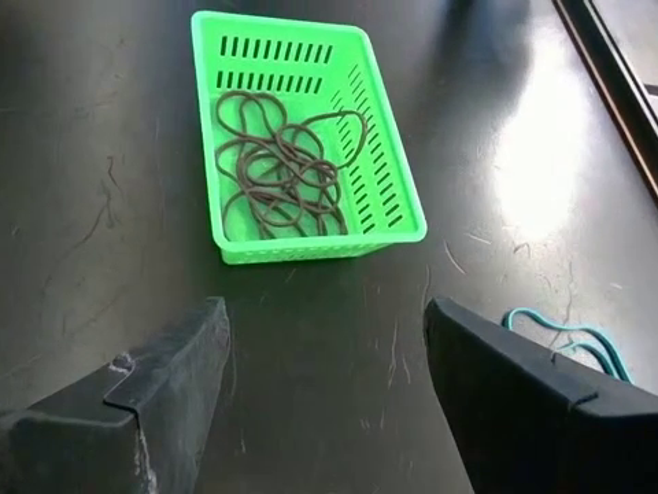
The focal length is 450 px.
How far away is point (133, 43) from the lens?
29.8cm

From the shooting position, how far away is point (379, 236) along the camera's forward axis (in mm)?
237

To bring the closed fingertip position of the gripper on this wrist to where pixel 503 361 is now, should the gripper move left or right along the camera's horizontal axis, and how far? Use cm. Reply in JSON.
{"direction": "right", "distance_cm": 2.7}

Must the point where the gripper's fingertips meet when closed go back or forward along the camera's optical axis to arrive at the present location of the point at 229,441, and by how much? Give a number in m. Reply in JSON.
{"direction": "forward", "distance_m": 0.119}

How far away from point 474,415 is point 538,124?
0.39 metres

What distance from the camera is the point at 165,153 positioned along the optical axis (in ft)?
0.90

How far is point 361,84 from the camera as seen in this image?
0.956 ft

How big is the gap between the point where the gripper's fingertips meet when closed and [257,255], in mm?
136

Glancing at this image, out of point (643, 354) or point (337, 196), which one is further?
point (643, 354)

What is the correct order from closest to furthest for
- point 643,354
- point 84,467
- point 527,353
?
1. point 84,467
2. point 527,353
3. point 643,354

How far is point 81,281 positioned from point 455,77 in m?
0.34

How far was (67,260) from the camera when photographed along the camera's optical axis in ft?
0.76

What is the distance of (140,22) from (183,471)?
326 millimetres

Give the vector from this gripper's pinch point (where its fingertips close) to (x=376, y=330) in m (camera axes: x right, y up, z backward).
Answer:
(0.027, -0.032, -0.169)

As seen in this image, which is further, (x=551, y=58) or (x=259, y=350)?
(x=551, y=58)

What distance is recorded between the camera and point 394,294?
0.962ft

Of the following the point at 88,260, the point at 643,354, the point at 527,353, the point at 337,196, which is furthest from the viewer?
the point at 643,354

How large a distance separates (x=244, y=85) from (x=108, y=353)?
0.636ft

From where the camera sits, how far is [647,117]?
1.433 ft

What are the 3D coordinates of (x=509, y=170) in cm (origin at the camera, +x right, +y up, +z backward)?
(14.5, 6.2, -37.2)

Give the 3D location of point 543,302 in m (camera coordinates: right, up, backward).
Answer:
(0.153, -0.040, -0.331)

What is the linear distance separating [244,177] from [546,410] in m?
0.24

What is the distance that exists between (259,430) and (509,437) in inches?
7.32

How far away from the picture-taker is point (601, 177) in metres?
0.41

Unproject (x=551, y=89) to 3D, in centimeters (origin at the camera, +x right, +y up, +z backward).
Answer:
(20.9, 14.8, -43.6)

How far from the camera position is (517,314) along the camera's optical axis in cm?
32.0

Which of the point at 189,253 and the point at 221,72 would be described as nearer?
the point at 189,253
